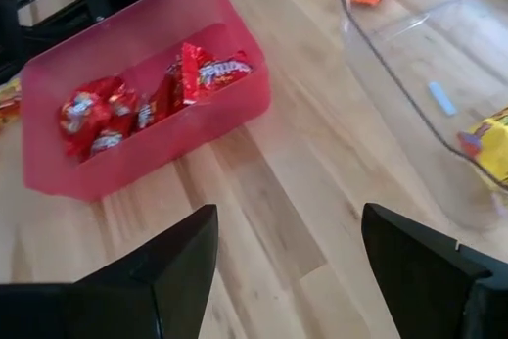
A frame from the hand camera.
Prompt: What's the left-right separation from the fingertips to the shiny red candy packet located at column 210, row 73, in cm? A rough figure will do. Tell me briefly.
Response: About 7 cm left.

Prompt: Is the yellow candy packet located at column 504, row 143 left or right of the robot hand? Tell me briefly.
Response: My answer: right.

Prompt: How much further along its pointing direction must the tool tip go to reach the level of the yellow candy packet located at column 504, row 143, in cm? A rough figure will do. Tell me briefly.
Response: 13 cm more.

Prompt: Quick check: fingertips to the shiny red candy packet located at column 210, row 73, along the approach axis, how far, in cm? A rough figure will do. Tell me briefly.
Response: Estimated 26 cm.

Prompt: in my own camera frame should I move up or down so I'm pointing straight at the shiny red candy packet located at column 210, row 73
Answer in a sentence.
Response: It has to go up to point at the shiny red candy packet located at column 210, row 73.

